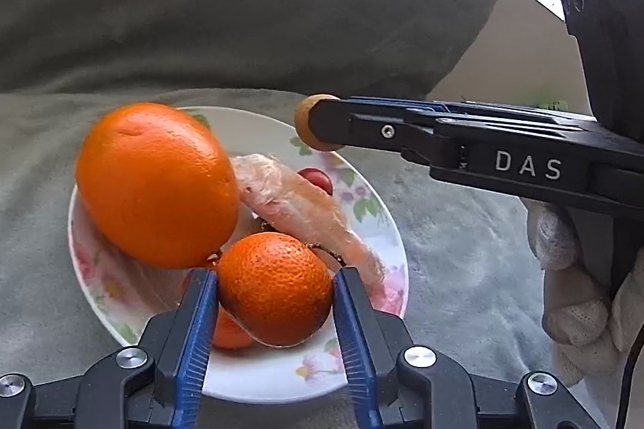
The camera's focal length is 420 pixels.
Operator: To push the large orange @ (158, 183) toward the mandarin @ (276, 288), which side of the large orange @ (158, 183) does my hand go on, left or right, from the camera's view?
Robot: Left
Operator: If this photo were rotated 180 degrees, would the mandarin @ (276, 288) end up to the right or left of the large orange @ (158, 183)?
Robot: Left
